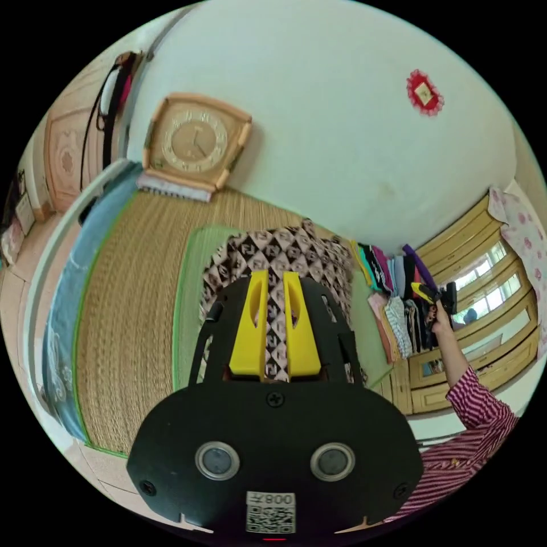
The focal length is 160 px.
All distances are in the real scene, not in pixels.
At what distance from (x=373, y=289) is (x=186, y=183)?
1362 mm

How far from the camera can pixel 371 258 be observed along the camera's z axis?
1.181 metres

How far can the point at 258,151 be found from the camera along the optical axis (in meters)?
0.609

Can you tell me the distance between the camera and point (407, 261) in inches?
50.25

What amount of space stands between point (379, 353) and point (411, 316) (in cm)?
51.2

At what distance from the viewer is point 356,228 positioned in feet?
3.799

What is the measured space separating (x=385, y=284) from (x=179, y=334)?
4.347 ft

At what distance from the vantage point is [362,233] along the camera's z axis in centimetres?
122.0

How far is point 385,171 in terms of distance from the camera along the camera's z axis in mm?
729

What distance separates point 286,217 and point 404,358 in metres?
1.149

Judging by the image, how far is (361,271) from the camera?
1159mm

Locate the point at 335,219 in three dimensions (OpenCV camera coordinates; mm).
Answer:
(423, -425, 1061)

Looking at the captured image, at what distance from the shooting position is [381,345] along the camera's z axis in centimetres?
87.5

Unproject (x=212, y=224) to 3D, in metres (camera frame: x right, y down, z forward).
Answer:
(-0.257, -0.220, 0.594)

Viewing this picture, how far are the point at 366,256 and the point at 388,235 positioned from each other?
374 mm

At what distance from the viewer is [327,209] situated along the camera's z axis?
3.224 ft

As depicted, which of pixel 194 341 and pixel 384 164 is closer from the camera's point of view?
pixel 194 341

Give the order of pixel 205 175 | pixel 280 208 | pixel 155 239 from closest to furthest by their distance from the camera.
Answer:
pixel 155 239 → pixel 205 175 → pixel 280 208

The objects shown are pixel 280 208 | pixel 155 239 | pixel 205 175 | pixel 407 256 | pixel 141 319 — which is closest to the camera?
pixel 141 319

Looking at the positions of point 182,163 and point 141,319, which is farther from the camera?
point 182,163

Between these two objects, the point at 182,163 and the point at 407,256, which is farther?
the point at 407,256

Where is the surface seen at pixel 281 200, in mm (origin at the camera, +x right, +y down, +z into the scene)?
(30, -460, 882)

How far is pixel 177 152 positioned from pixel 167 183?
0.479ft
